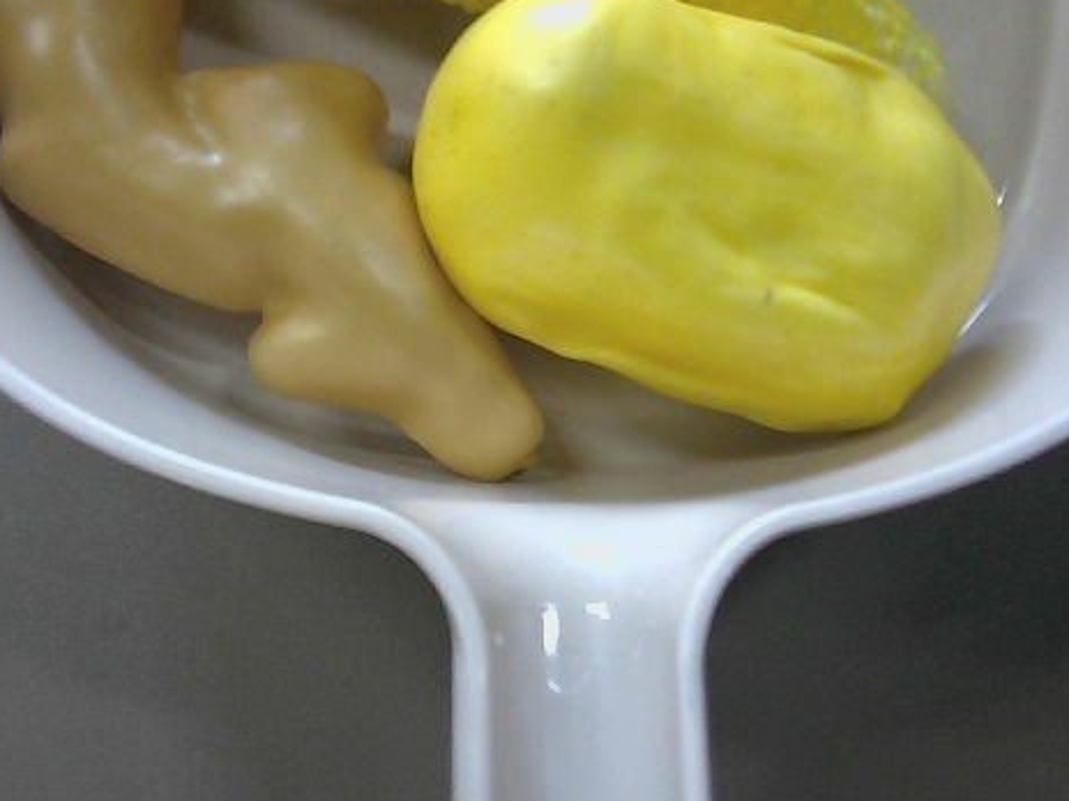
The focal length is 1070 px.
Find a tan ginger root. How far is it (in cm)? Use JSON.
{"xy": [238, 189], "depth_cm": 16.4}
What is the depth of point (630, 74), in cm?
14.5
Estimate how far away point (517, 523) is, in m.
0.15
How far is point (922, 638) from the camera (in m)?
0.21
